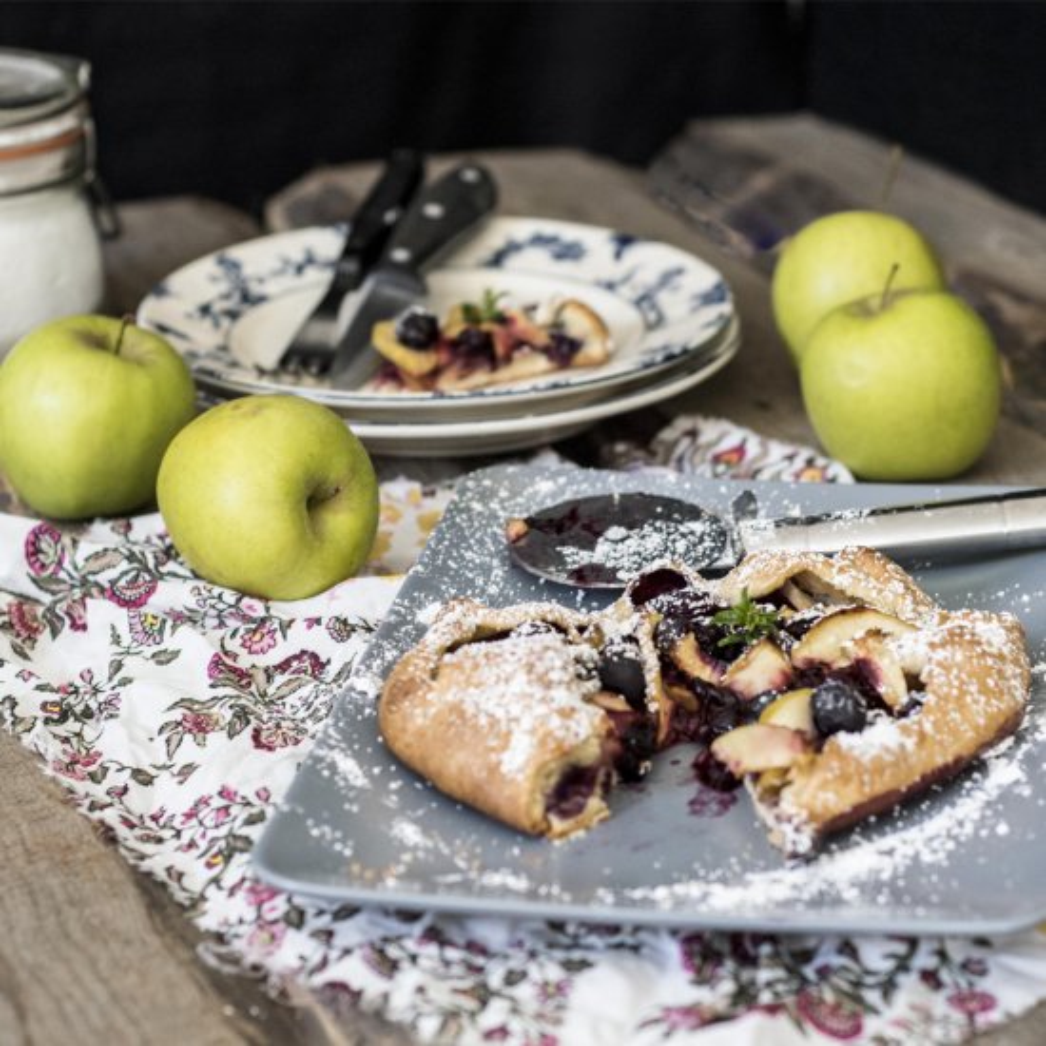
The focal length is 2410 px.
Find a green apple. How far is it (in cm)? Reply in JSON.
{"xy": [271, 497], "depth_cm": 82.6}
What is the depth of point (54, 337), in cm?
89.8
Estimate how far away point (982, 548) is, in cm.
80.3
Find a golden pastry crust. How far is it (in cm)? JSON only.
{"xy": [813, 788], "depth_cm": 66.6}
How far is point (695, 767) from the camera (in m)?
0.705
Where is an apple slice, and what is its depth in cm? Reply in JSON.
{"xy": [843, 636], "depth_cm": 72.8}
